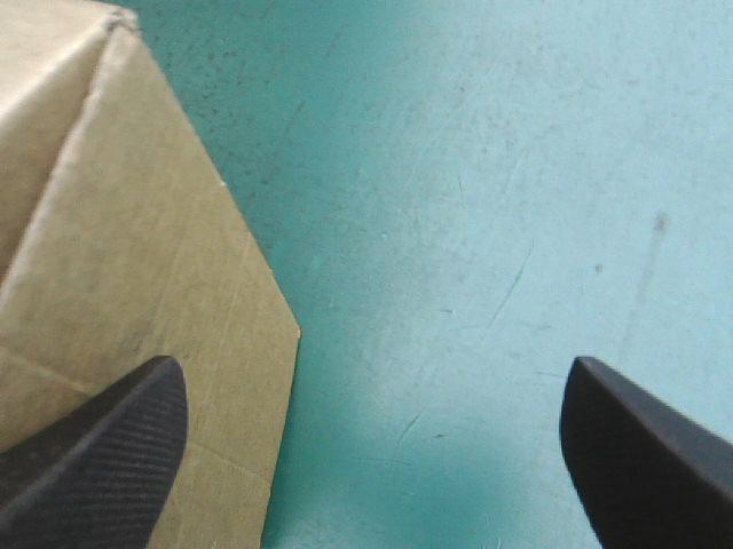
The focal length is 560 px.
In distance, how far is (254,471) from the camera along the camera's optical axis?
223mm

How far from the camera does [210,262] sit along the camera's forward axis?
0.151m

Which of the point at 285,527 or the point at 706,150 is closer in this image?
the point at 285,527

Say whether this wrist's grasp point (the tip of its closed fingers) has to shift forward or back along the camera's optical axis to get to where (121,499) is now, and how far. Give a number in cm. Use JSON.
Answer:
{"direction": "back", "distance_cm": 2.7}

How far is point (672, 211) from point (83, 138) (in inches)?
10.49

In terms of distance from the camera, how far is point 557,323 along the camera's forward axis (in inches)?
10.40

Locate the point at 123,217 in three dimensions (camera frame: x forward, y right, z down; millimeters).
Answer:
(108, -46, -6)

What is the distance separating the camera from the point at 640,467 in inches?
3.60

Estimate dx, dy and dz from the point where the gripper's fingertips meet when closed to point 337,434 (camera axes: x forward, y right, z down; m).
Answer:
(0.135, -0.014, 0.053)

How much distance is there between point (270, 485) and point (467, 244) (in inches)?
5.68

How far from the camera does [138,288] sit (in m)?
0.116

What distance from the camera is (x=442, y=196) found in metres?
0.290

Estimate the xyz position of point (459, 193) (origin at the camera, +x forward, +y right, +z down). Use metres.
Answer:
(0.289, 0.048, -0.028)

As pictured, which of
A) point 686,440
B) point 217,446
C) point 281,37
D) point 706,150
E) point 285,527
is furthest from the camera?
point 281,37

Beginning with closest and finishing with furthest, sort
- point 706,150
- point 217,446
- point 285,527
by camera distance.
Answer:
1. point 217,446
2. point 285,527
3. point 706,150

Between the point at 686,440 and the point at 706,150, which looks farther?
the point at 706,150

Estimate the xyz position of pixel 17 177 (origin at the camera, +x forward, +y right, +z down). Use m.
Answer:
(0.082, -0.050, -0.010)

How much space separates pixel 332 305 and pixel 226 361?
10.7 cm

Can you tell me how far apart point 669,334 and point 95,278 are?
0.245 metres

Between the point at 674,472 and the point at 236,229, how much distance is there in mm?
124

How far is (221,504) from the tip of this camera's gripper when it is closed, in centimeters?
9.7

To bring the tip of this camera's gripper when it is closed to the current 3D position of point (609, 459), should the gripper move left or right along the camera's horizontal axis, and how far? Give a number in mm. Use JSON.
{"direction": "right", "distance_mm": 42}

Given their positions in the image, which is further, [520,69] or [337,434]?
[520,69]

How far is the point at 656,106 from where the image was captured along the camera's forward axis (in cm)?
29.2

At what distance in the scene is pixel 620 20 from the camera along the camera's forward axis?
0.310 meters

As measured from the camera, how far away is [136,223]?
0.368 feet

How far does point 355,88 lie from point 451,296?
0.128 meters
